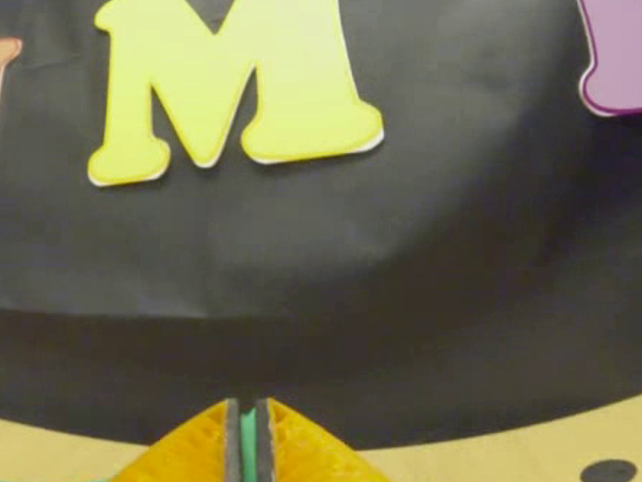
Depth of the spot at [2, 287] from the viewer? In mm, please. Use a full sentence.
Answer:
The range from the camera to the spot at [2, 287] is 473 mm.
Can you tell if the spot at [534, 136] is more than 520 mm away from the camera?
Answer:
no
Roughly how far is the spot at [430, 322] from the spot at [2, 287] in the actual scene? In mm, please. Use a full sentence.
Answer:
The spot at [430, 322] and the spot at [2, 287] sit about 502 mm from each other.
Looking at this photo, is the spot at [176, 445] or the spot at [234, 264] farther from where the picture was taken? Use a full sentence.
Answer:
Of the spot at [176, 445] and the spot at [234, 264], the one sitting further away is the spot at [234, 264].
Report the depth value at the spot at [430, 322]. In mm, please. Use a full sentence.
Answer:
The spot at [430, 322] lies at roughly 439 mm from the camera.
